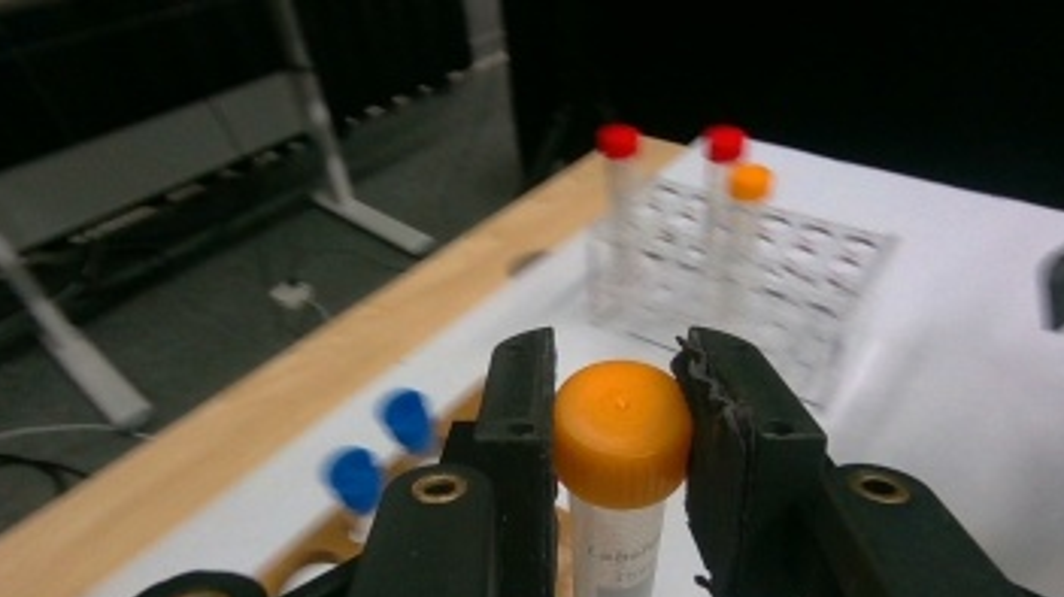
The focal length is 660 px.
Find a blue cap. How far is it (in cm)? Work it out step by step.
Position in the image: (356, 477)
Edges: (353, 450), (353, 510)
Size in the image = 510 - 450 = 60 px
Physical size ~ 1.8 cm
Depth = focal length * physical size / size in the image = 660 * 1.8 / 60 = 19.8 cm
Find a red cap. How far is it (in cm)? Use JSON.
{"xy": [616, 134], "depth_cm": 34.9}
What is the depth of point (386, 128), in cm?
227.6
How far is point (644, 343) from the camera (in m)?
0.415
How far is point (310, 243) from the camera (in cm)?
173.7
